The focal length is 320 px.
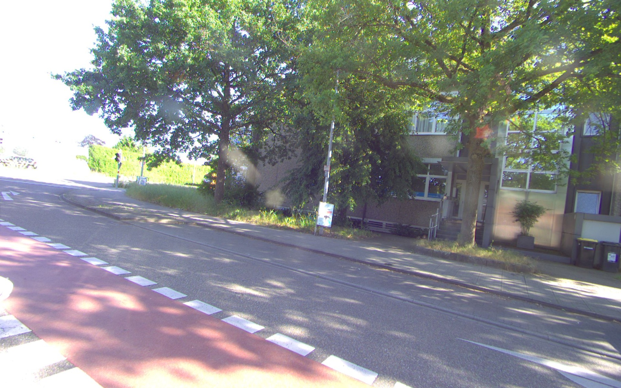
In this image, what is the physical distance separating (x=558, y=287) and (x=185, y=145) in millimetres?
18966

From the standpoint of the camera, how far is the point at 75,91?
11.5 metres

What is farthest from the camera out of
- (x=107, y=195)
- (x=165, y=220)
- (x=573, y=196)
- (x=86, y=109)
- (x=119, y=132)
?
(x=107, y=195)

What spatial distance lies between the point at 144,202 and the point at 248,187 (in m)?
5.67

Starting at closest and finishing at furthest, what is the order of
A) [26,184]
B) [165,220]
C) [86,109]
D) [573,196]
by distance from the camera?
[165,220] < [86,109] < [573,196] < [26,184]

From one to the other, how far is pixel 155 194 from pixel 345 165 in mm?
10729

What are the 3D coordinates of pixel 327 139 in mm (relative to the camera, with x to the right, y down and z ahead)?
(675, -2573, 13460)

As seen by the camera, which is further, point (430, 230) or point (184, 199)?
point (184, 199)

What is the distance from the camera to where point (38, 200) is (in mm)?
13958

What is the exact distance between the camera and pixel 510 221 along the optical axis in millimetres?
16540

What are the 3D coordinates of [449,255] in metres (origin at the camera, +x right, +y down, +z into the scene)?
(4.22, 1.56, 9.82)

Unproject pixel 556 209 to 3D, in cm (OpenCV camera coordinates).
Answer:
(1186, 32, 1550)

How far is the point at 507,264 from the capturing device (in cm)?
905

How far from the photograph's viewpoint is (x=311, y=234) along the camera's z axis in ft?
40.3

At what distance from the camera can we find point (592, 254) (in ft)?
38.6

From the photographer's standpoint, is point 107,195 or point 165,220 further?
point 107,195

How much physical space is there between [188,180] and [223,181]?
6743cm

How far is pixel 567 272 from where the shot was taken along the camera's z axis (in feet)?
33.8

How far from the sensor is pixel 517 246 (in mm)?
14541

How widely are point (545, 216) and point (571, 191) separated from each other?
1.76 m

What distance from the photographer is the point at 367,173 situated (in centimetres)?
1362

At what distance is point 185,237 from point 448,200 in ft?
39.2

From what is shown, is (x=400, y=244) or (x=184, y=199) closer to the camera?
(x=400, y=244)
